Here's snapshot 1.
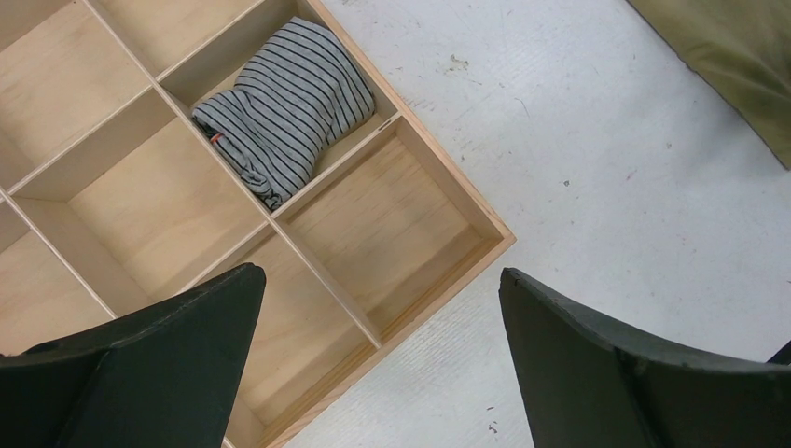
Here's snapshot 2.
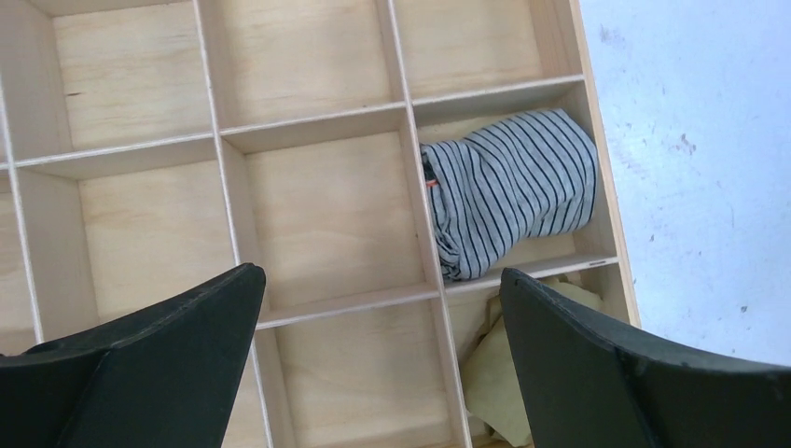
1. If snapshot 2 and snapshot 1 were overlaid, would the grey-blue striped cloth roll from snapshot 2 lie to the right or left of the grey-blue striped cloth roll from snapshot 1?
right
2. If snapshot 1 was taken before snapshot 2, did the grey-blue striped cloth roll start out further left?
yes
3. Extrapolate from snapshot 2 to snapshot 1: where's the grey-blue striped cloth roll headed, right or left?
left
